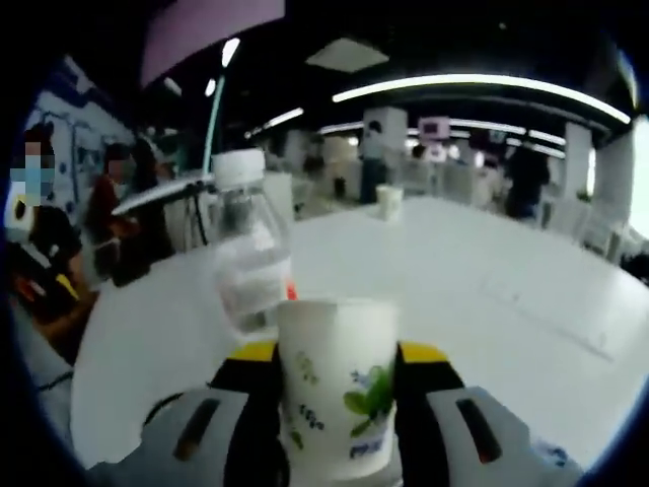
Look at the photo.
In this image, which is closer: the spot at [495, 142] or the spot at [312, 431]?
Options: the spot at [495, 142] | the spot at [312, 431]
Answer:
the spot at [312, 431]
Distance of the spot at [407, 240] from the lens?
Options: 437 millimeters | 1478 millimeters | 804 millimeters
Answer:
437 millimeters
depth check: the spot at [476, 359] vs the spot at [474, 335], which is farther
Options: the spot at [474, 335] | the spot at [476, 359]
Answer:
the spot at [474, 335]
What is the direct line distance between the spot at [495, 142] and the spot at [407, 240]?
Options: 1153 millimeters | 2946 millimeters | 722 millimeters | 1843 millimeters
Answer:
2946 millimeters
Work out how far the spot at [508, 314] is from the camera's viewpoint.
Options: 210 millimeters | 59 millimeters | 31 millimeters | 111 millimeters
Answer:
210 millimeters
